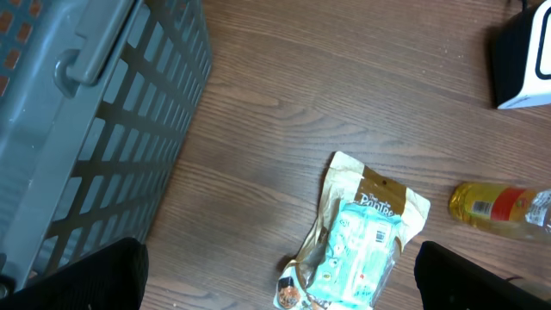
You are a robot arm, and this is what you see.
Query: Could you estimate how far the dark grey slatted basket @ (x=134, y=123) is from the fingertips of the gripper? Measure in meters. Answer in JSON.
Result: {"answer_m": 0.172}
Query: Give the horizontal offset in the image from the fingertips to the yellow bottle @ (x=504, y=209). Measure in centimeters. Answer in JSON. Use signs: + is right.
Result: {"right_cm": 25.6}
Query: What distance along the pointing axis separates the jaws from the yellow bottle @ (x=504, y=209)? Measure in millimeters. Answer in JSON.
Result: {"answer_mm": 183}
